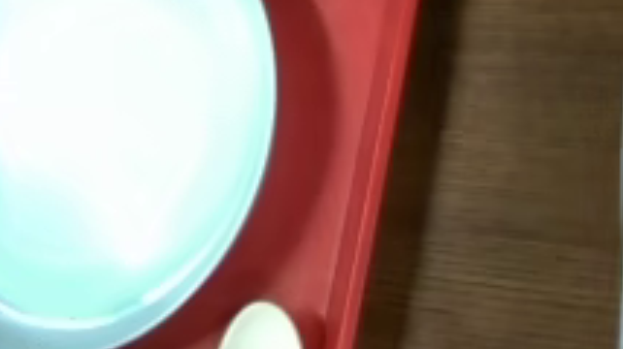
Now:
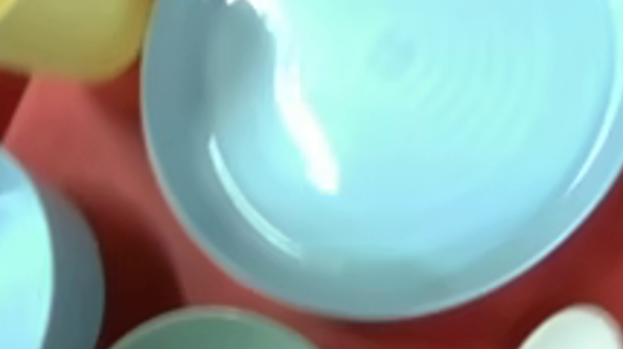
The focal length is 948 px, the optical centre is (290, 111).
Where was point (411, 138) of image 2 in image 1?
[106, 189]
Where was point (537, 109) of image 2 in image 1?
[200, 141]
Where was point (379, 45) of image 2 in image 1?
[67, 112]
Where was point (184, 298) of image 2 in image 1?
out of view
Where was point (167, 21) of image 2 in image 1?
out of view
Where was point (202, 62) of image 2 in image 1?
out of view
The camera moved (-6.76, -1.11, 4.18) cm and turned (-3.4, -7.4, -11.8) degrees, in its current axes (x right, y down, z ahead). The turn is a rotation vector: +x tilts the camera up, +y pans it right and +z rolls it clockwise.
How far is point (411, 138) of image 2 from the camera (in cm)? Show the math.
Match in image 1: (106, 189)
Lens distortion: small
Without the rotation = (106, 189) rotated by (3.4, 7.4, 11.8) degrees = (224, 106)
Parallax in x = 224 − 411 = -187 px
Pixels from centre = 224 − 290 = -66 px
Depth = (focal length × move right − pixels from centre × move ahead) / parallax = (948 × (-6.76) − (-66) × 4.18) / (-187) = (-6408.48 − (-275.88)) / (-187) = -6132.6 / (-187) = 32.8 cm
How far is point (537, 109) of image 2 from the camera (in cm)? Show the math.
Match in image 1: (200, 141)
Lens distortion: small
Without the rotation = (200, 141) rotated by (3.4, 7.4, 11.8) degrees = (323, 79)
Parallax in x = 323 − 537 = -214 px
Pixels from centre = 323 − 290 = 33 px
Depth = (focal length × move right − pixels from centre × move ahead) / parallax = (948 × (-6.76) − 33 × 4.18) / (-214) = (-6408.48 − 137.94) / (-214) = -6546.42 / (-214) = 30.6 cm
